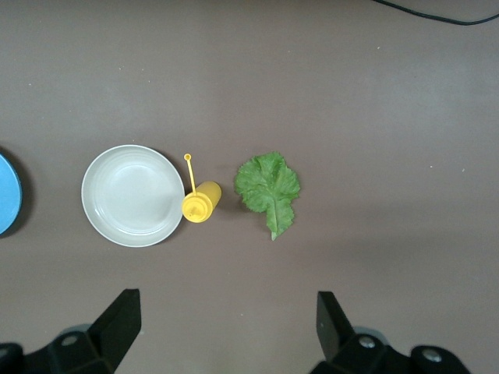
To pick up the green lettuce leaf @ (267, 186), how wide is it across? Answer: The green lettuce leaf @ (267, 186): about 109 mm.
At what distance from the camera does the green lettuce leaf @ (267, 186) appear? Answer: Looks like 573 mm.
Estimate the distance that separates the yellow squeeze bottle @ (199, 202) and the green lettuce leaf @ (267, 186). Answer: Close to 170 mm.
